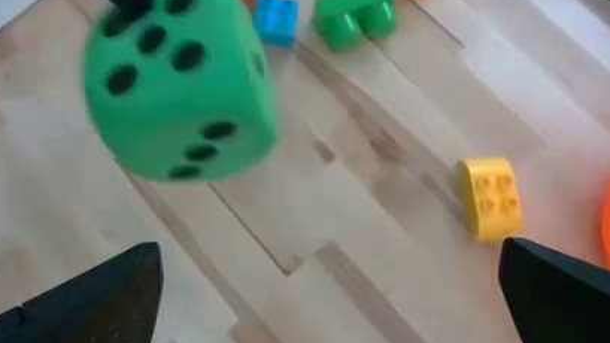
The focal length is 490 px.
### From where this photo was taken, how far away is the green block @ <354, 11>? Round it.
37 cm

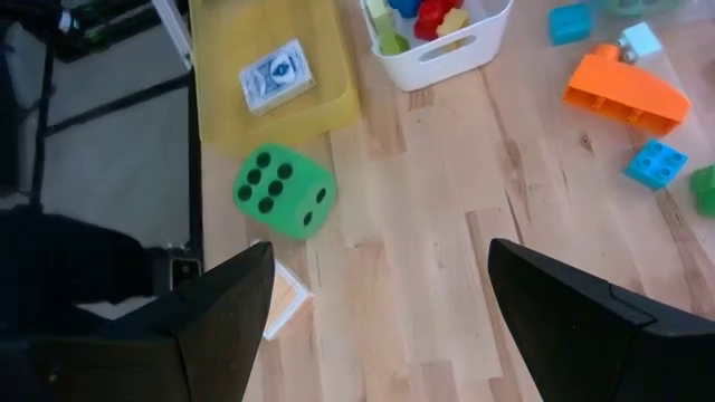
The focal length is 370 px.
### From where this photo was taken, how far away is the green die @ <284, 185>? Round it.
35 cm

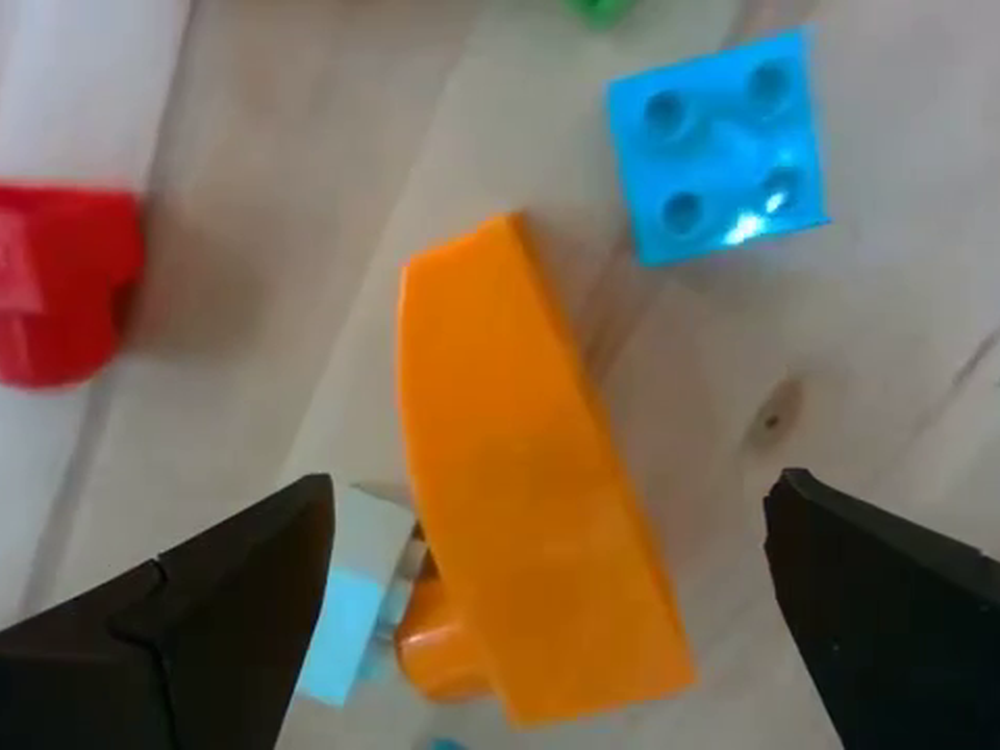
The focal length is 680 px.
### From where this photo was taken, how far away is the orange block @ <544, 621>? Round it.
13 cm

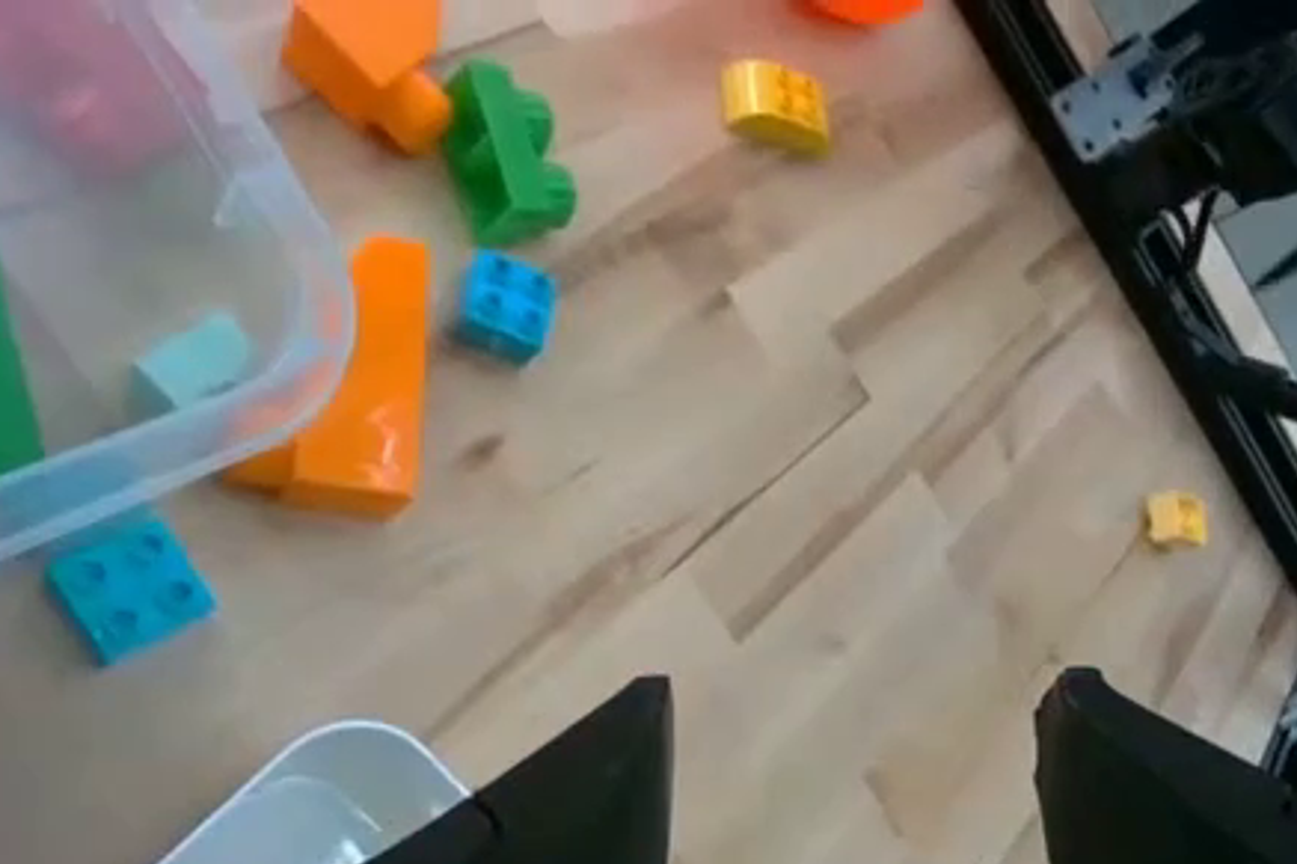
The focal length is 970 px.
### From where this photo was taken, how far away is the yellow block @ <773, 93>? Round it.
49 cm

